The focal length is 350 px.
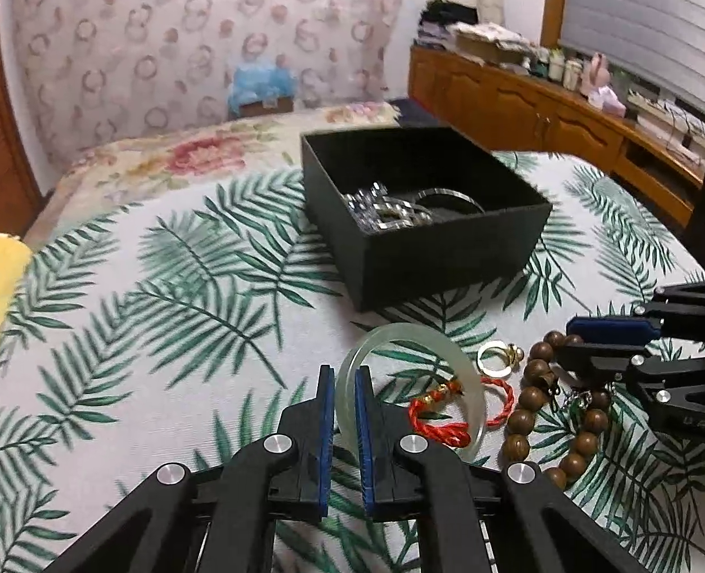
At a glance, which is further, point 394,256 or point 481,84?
point 481,84

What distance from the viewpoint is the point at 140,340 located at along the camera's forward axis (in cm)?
17.1

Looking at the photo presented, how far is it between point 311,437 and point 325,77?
2154 mm

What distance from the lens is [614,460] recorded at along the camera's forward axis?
0.13 metres

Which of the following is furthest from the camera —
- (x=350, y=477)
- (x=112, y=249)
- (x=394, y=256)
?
(x=112, y=249)

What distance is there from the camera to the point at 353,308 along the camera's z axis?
19.5 centimetres

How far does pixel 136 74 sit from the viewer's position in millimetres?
1350

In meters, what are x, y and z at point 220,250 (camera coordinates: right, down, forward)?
(-0.091, -0.025, 0.227)

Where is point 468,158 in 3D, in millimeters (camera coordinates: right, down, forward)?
(92, -101, 249)

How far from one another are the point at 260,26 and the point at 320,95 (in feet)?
1.91

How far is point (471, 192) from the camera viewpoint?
25.7 cm

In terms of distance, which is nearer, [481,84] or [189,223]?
[189,223]

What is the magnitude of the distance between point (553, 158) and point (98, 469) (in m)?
0.53

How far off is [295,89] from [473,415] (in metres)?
2.10

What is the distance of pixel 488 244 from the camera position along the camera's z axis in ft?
0.61

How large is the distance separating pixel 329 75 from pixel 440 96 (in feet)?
2.20

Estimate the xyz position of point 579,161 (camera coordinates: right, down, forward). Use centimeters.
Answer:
(32.0, -17.7, 38.9)

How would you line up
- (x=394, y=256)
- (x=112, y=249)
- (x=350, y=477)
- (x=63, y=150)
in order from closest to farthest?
(x=350, y=477)
(x=394, y=256)
(x=112, y=249)
(x=63, y=150)

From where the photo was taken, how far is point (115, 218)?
25.3 cm

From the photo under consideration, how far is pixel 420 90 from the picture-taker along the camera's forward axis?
6.393 feet

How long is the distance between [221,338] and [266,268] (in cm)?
5.8

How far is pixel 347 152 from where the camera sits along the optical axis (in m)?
0.25

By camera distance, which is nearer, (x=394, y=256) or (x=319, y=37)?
(x=394, y=256)
